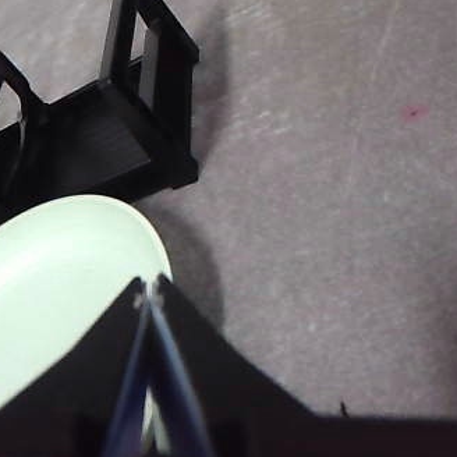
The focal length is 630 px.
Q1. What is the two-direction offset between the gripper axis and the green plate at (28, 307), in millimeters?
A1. 65 mm to the left / 118 mm down

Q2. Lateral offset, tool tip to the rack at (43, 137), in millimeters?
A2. 74 mm to the left

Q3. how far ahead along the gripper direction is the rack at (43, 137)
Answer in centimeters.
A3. 30.6 cm

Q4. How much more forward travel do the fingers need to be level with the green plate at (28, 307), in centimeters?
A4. 17.3 cm

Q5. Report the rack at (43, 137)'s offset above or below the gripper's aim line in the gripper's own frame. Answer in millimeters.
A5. 65 mm down

